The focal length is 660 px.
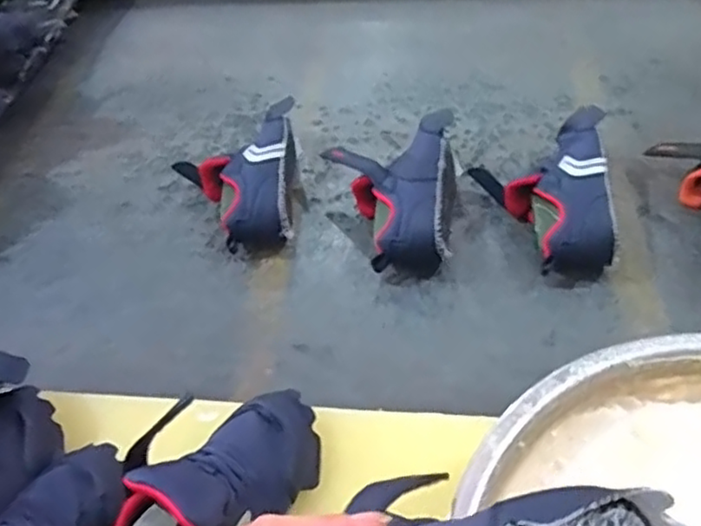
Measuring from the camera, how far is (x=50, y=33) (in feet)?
3.04

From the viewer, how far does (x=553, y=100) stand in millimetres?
829

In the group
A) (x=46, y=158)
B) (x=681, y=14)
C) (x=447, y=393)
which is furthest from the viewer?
(x=681, y=14)

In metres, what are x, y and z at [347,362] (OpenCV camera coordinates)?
(-0.003, 0.090, 0.597)

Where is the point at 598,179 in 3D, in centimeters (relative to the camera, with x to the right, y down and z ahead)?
(23.6, -7.9, 63.3)

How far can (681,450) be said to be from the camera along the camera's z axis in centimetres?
41.5

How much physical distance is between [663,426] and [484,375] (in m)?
0.17

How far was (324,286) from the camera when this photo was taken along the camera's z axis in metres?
0.66

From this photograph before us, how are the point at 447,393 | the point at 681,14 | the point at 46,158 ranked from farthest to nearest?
the point at 681,14 → the point at 46,158 → the point at 447,393

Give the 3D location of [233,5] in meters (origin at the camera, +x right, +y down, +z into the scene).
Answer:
(-0.182, -0.401, 1.035)

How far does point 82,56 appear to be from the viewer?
0.97m

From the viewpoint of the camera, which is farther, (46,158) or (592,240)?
(46,158)

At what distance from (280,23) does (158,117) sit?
0.26 m

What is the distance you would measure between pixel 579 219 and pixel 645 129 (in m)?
0.24

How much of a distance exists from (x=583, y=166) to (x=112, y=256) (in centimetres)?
48.8

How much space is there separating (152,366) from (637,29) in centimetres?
79.4

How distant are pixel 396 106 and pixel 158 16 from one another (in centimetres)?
44.6

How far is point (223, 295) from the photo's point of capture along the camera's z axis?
0.66 metres

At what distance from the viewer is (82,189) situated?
2.555 ft

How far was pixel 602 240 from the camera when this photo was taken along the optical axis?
0.61 metres

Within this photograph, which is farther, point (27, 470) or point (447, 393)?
point (447, 393)

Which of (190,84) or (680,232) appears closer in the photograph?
(680,232)

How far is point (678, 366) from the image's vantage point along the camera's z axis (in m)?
0.42
